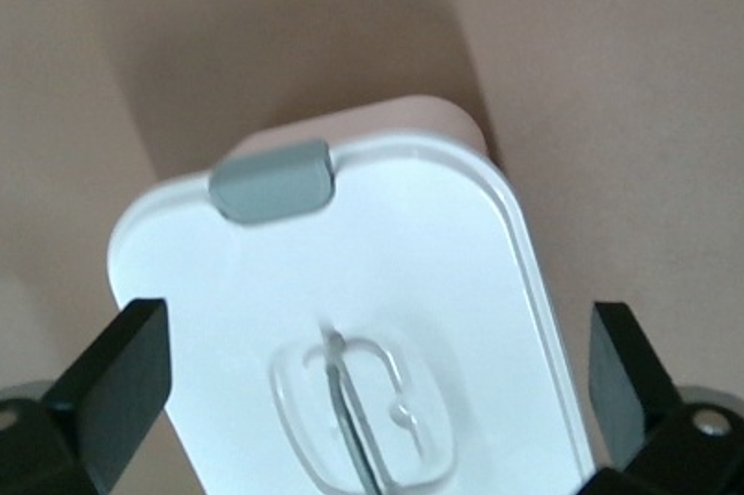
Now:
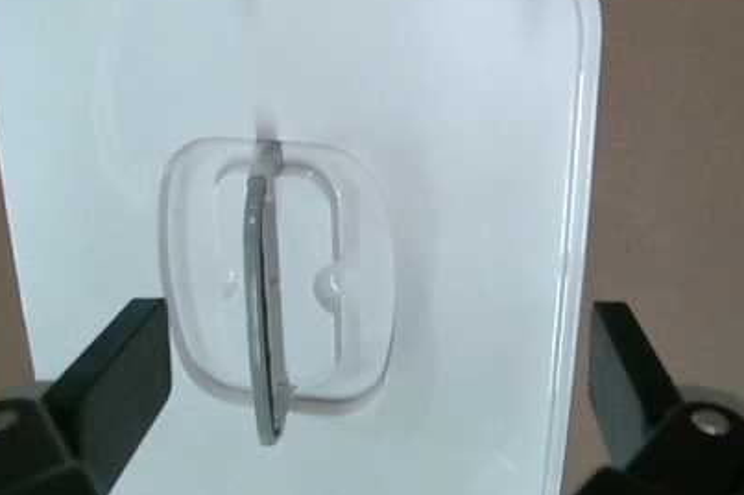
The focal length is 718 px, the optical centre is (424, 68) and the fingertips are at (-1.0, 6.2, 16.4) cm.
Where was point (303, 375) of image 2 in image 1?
[402, 473]
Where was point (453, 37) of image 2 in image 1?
[426, 243]
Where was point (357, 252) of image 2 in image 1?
[412, 385]
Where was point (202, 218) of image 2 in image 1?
[303, 392]
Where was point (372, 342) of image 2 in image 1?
[441, 439]
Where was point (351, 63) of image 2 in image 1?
[367, 273]
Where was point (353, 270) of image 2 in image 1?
[413, 397]
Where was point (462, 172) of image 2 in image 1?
[461, 320]
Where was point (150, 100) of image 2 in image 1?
[246, 329]
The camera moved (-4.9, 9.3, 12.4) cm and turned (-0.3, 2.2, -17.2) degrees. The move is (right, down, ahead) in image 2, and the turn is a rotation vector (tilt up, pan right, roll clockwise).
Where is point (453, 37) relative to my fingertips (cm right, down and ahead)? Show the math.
Match in image 1: (426, 243)
Lens distortion: small
Corrected for the turn = (426, 243) rotated by (0.3, -2.2, 17.2) degrees = (348, 228)
Shift in y = 228 - 37 = 191 px
Pixels from centre = 228 - 68 = 160 px
Depth = (focal length · move down - pixels from centre · move ahead) / shift = (718 · 9.3 - 160 · 12.4) / 191 = (6677.4 - 1984) / 191 = 4693.4 / 191 = 24.6 cm
Right of the camera = (x - centre x) · depth / focal length = (453 - 424) · 24.6 / 718 = 1.0 cm
Down from the camera = (y - centre y) · depth / focal length = (37 - 68) · 24.6 / 718 = -1.1 cm
From the fingertips = (right, down, depth) - fingertips = (1.0, -1.1, 24.6) - (-1.0, 6.2, 16.4) = (2.0, -7.3, 8.2) cm
Would the fingertips close on that exact spot? no
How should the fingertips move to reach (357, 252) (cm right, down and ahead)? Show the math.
Match in image 1: (412, 385)
Lens distortion: small
Corrected for the turn = (412, 385) rotated by (0.3, -2.2, 17.2) degrees = (292, 360)
Shift in y = 360 - 252 = 108 px
Pixels from centre = 360 - 68 = 292 px
Depth = (focal length · move down - pixels from centre · move ahead) / shift = (718 · 9.3 - 292 · 12.4) / 108 = (6677.4 - 3620.8) / 108 = 3056.6 / 108 = 28.3 cm
Right of the camera = (x - centre x) · depth / focal length = (357 - 424) · 28.3 / 718 = -2.6 cm
Down from the camera = (y - centre y) · depth / focal length = (252 - 68) · 28.3 / 718 = 7.3 cm
From the fingertips = (right, down, depth) - fingertips = (-2.6, 7.3, 28.3) - (-1.0, 6.2, 16.4) = (-1.6, 1.1, 11.9) cm
Would the fingertips close on that exact spot? no
